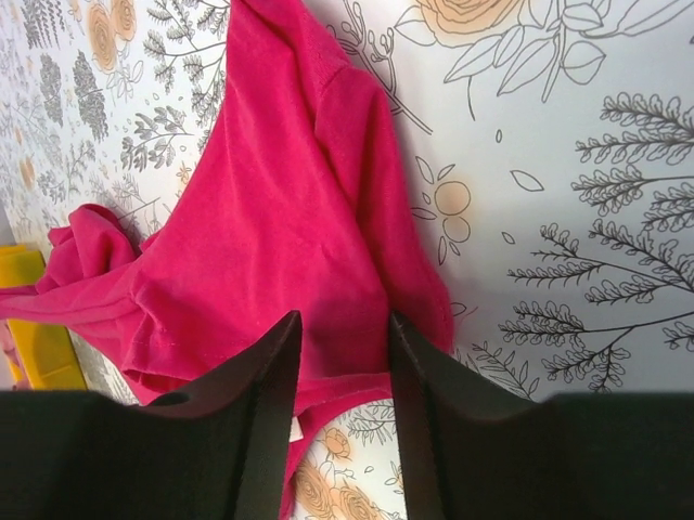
how far away is point (114, 67) from the camera in this shot
=> ~10.8 inches
Determine whether point (673, 126) is positioned at a distance of less than 2 inches from the camera. True or false?
=> False
What depth does the camera see point (264, 320) at?
=> ~7.4 inches
How far away does point (614, 495) sit from the point where this was shot?
=> ~1.2 inches
Estimate the distance from the camera to point (277, 124).
=> ~6.1 inches
ok so point (279, 25) and point (232, 432), which one is further away from the camera in this shot
=> Point (279, 25)
